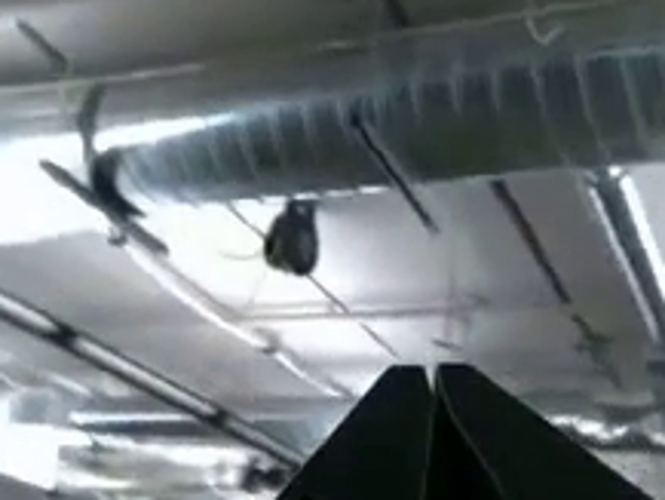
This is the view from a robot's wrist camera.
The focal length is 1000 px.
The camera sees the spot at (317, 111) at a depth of 3.10 metres.
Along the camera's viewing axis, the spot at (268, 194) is 3.44 metres out.
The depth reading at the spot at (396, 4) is 3.12 metres.
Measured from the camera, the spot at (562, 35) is 2.78 metres away.
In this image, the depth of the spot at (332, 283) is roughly 4.93 metres.
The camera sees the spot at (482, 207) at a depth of 4.12 metres.
